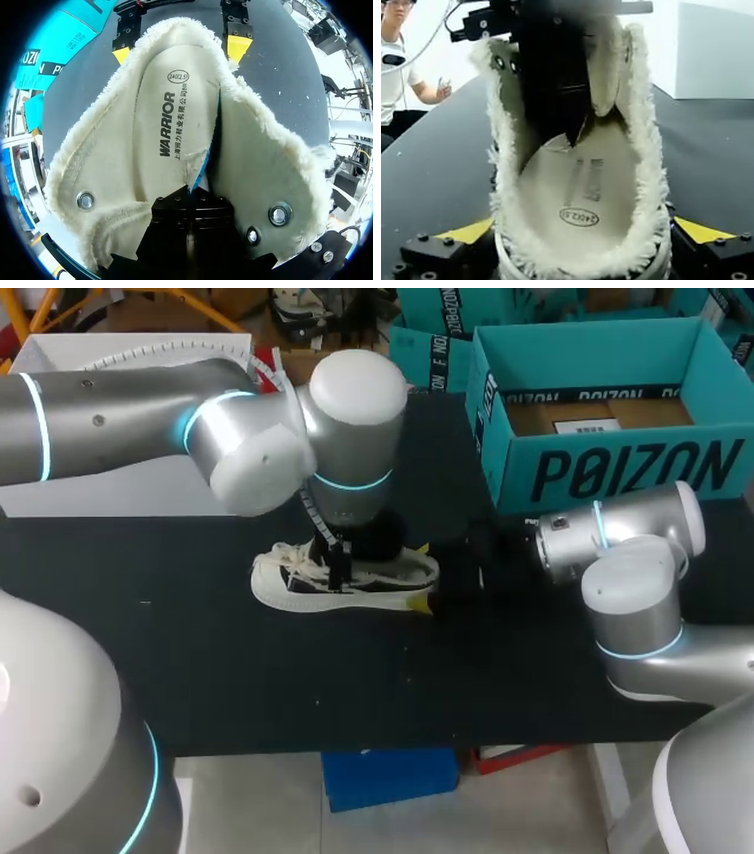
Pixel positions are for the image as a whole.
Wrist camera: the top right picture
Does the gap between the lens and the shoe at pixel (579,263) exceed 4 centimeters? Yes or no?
yes

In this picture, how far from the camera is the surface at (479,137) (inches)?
10.1 inches

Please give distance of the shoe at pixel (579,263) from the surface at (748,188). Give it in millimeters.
146 millimeters

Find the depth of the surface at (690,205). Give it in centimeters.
14.2 centimeters

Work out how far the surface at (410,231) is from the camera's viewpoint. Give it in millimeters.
131 millimeters

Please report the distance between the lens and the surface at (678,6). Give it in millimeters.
285 millimeters

